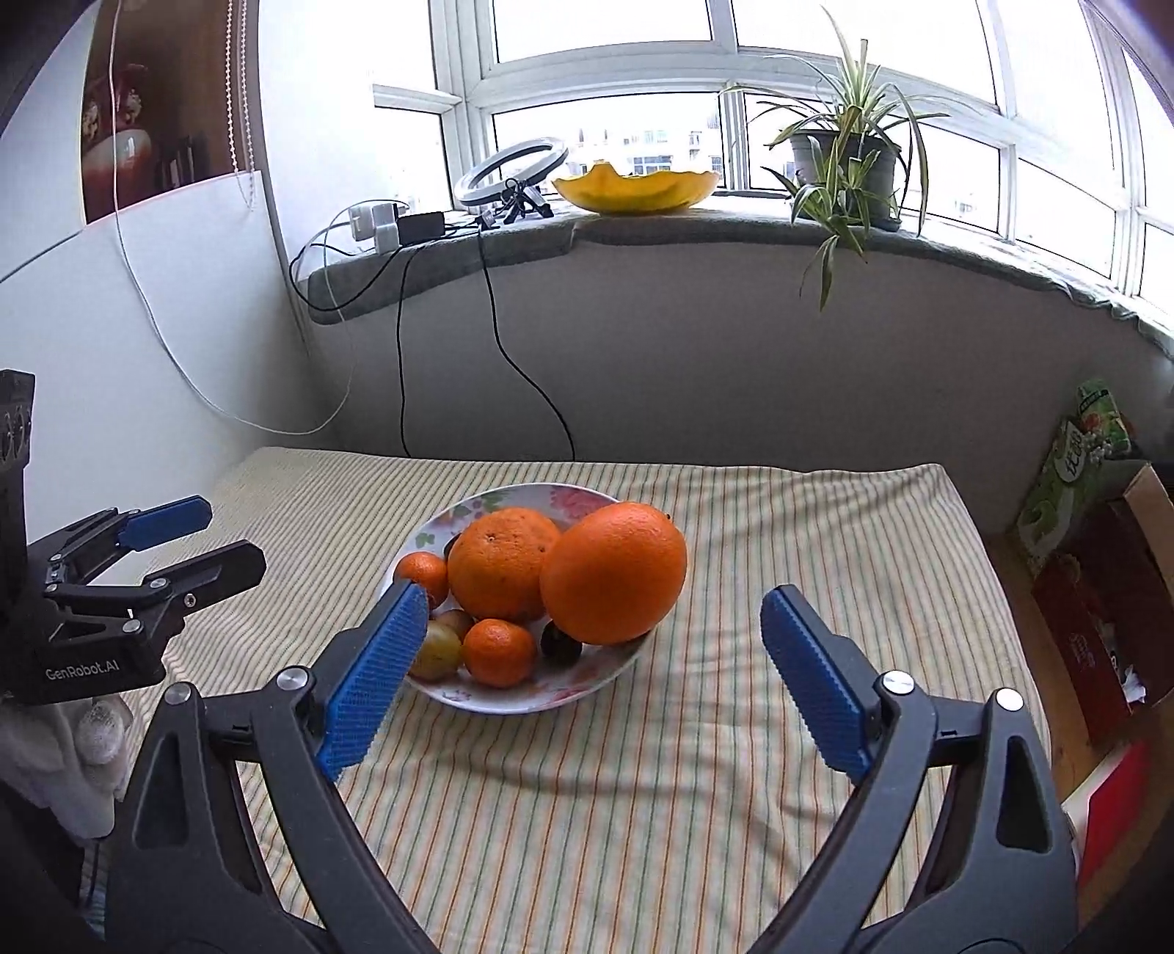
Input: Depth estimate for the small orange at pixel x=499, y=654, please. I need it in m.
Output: About 0.203 meters
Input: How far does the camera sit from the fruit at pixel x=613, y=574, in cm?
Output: About 19.5 centimeters
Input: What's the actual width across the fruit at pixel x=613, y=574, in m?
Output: About 0.074 meters
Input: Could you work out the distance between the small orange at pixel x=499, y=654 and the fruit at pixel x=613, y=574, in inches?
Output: About 2.8 inches
